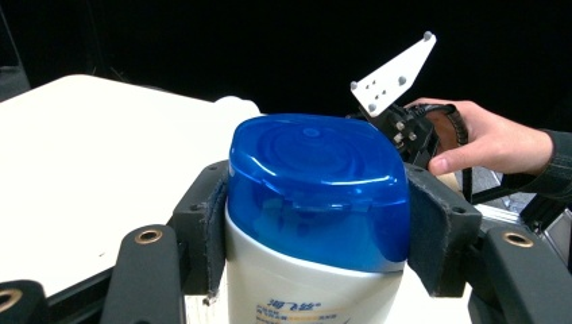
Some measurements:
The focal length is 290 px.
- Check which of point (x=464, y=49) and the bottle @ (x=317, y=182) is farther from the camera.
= point (x=464, y=49)
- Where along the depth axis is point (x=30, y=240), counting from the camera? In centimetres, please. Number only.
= 23.0
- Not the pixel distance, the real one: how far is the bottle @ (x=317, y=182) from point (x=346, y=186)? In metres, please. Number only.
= 0.007
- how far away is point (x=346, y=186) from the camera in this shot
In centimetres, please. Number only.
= 6.9
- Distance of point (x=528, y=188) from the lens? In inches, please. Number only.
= 12.1
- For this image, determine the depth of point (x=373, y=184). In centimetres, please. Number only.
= 7.0
